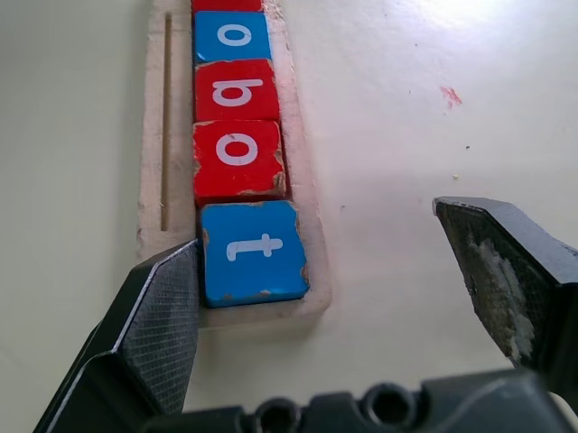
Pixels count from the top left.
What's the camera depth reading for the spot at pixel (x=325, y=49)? 17.1 centimetres from the camera.
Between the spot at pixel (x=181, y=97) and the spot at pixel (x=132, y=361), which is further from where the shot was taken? That's the spot at pixel (x=181, y=97).
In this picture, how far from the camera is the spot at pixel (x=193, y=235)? 11.2 centimetres or so.
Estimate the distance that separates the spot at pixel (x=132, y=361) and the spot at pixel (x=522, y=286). Estimated: 7.3 centimetres.
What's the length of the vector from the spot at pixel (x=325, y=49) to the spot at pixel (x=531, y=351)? Around 15.1 centimetres.
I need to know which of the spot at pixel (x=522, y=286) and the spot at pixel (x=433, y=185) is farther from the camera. That's the spot at pixel (x=433, y=185).
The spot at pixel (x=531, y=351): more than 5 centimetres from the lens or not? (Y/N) Y.
